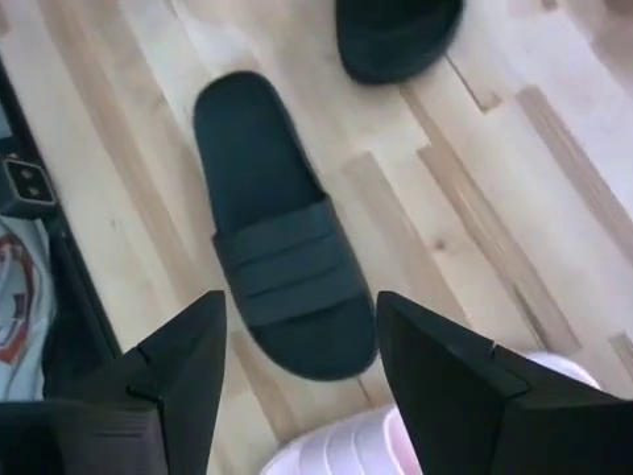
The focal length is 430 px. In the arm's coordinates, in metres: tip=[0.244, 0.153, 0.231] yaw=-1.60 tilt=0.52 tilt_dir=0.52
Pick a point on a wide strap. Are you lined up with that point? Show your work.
Wide strap: pixel (289, 264)
Spot straight below the gripper: (372, 281)
Error right in the image ≈ -0.052 m
Error up in the image ≈ 0.012 m
Image right, in the arm's axes = (cos(yaw), sin(yaw)) = (cos(-1.60), sin(-1.60)) = (-0.029, -1.000)
Image up, in the arm's axes = (-sin(yaw), cos(yaw)) = (1.000, -0.029)
Move = error right × image right + error up × image up = -0.052 × (-0.029, -1.000) + 0.012 × (1.000, -0.029) = (0.014, 0.052) m
Target = tip + move = (0.244, 0.153) + (0.014, 0.052) = (0.258, 0.205) m
Distance to move = √(0.014² + 0.052²) = 0.054 m
Lined up (within 0.02 m)? 0.054 ≥ 0.02, so no
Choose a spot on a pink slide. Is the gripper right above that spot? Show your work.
Pink slide: pixel (361, 446)
Spot straight below the gripper: (372, 281)
Error right in the image ≈ -0.005 m
Error up in the image ≈ -0.106 m
Image right, in the arm's axes = (cos(yaw), sin(yaw)) = (cos(-1.60), sin(-1.60)) = (-0.029, -1.000)
Image up, in the arm's axes = (-sin(yaw), cos(yaw)) = (1.000, -0.029)
Move = error right × image right + error up × image up = -0.005 × (-0.029, -1.000) + (-0.106) × (1.000, -0.029) = (-0.106, 0.008) m
Target = tip + move = (0.244, 0.153) + (-0.106, 0.008) = (0.138, 0.161) m
Distance to move = √((-0.106)² + 0.008²) = 0.106 m
Lined up (within 0.02 m)? 0.106 ≥ 0.02, so no
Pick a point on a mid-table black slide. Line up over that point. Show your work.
Mid-table black slide: pixel (301, 292)
Spot straight below the gripper: (372, 281)
Error right in the image ≈ -0.046 m
Error up in the image ≈ -0.006 m
Image right, in the arm's axes = (cos(yaw), sin(yaw)) = (cos(-1.60), sin(-1.60)) = (-0.029, -1.000)
Image up, in the arm's axes = (-sin(yaw), cos(yaw)) = (1.000, -0.029)
Move = error right × image right + error up × image up = -0.046 × (-0.029, -1.000) + (-0.006) × (1.000, -0.029) = (-0.005, 0.046) m
Target = tip + move = (0.244, 0.153) + (-0.005, 0.046) = (0.239, 0.199) m
Distance to move = √((-0.005)² + 0.046²) = 0.046 m
Lined up before the move (within 0.02 m)? 0.046 ≥ 0.02, so no
